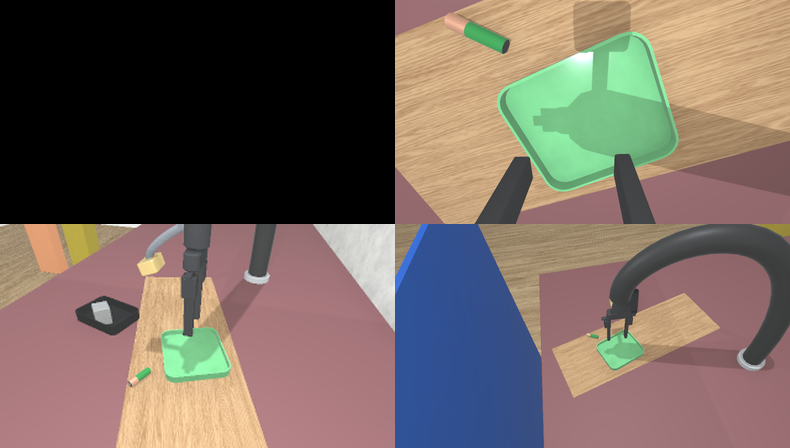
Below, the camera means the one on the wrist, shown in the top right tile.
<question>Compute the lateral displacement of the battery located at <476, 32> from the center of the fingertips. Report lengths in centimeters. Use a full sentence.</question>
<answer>Taken left-right from the claw, the battery located at <476, 32> is located 8.4 cm to the left.</answer>
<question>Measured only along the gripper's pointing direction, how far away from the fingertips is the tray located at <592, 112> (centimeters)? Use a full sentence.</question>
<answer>The forward offset of the tray located at <592, 112> from the gripper's fingertips along the approach axis is 8.2 cm.</answer>
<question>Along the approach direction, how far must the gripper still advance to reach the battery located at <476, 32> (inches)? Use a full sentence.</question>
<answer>The fingertips would come level with the battery located at <476, 32> after a forward move of 3.0 in.</answer>
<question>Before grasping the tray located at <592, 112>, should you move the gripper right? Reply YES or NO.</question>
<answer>YES</answer>
